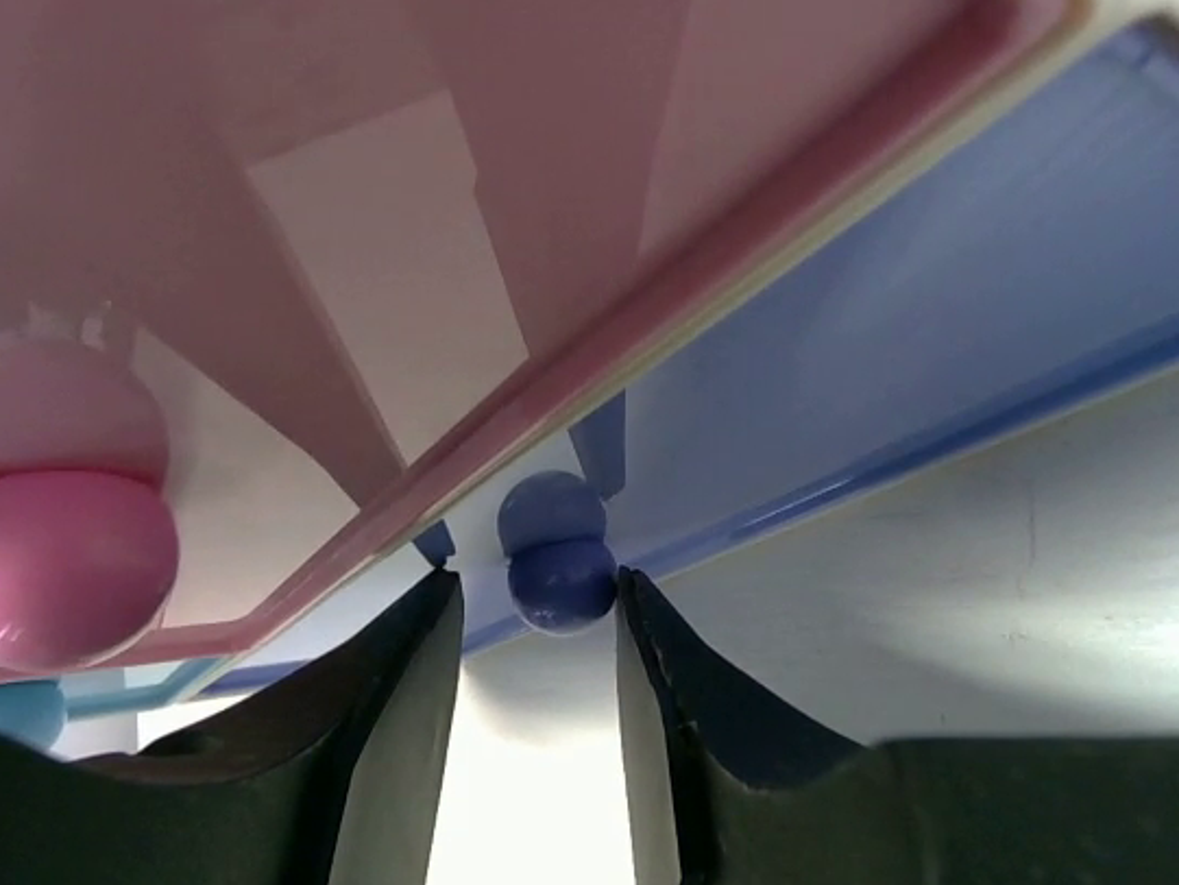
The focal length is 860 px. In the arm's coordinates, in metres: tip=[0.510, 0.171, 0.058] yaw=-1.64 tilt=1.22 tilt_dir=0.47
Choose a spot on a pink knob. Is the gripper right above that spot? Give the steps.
Pink knob: pixel (51, 561)
Where the gripper would land: (537, 591)
Error right in the picture ≈ 0.042 m (measured in the arm's xy plane; from this camera angle, the point appears left of the landing spot)
Error up in the picture ≈ 0.007 m
Picture right, in the arm's axes = (cos(yaw), sin(yaw)) = (cos(-1.64), sin(-1.64)) = (-0.069, -0.998)
Picture up, in the arm's axes = (-sin(yaw), cos(yaw)) = (0.998, -0.069)
Move = error right × picture right + error up × picture up = 0.042 × (-0.069, -0.998) + 0.007 × (0.998, -0.069) = (0.004, -0.042) m
Target = tip + move = (0.510, 0.171) + (0.004, -0.042) = (0.514, 0.129) m
Length of the move = √(0.004² + (-0.042)²) = 0.042 m
Lined up (within 0.02 m)? 0.042 ≥ 0.02, so no
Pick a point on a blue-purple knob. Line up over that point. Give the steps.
Blue-purple knob: pixel (561, 578)
Where the gripper would land: (537, 591)
Error right in the picture ≈ 0.007 m
Error up in the picture ≈ 0.002 m
Picture right, in the arm's axes = (cos(yaw), sin(yaw)) = (cos(-1.64), sin(-1.64)) = (-0.069, -0.998)
Picture up, in the arm's axes = (-sin(yaw), cos(yaw)) = (0.998, -0.069)
Move = error right × picture right + error up × picture up = 0.007 × (-0.069, -0.998) + 0.002 × (0.998, -0.069) = (0.002, -0.007) m
Target = tip + move = (0.510, 0.171) + (0.002, -0.007) = (0.512, 0.164) m
Length of the move = √(0.002² + (-0.007)²) = 0.007 m
Lined up already (within 0.02 m)? 0.007 < 0.02, so yes
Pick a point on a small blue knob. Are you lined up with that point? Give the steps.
Small blue knob: pixel (11, 713)
Where the gripper would land: (537, 591)
Error right in the picture ≈ -0.054 m
Error up in the picture ≈ -0.023 m
Picture right, in the arm's axes = (cos(yaw), sin(yaw)) = (cos(-1.64), sin(-1.64)) = (-0.069, -0.998)
Picture up, in the arm's axes = (-sin(yaw), cos(yaw)) = (0.998, -0.069)
Move = error right × picture right + error up × picture up = -0.054 × (-0.069, -0.998) + (-0.023) × (0.998, -0.069) = (-0.019, 0.055) m
Target = tip + move = (0.510, 0.171) + (-0.019, 0.055) = (0.491, 0.226) m
Length of the move = √((-0.019)² + 0.055²) = 0.058 m
Lined up (within 0.02 m)? 0.058 ≥ 0.02, so no
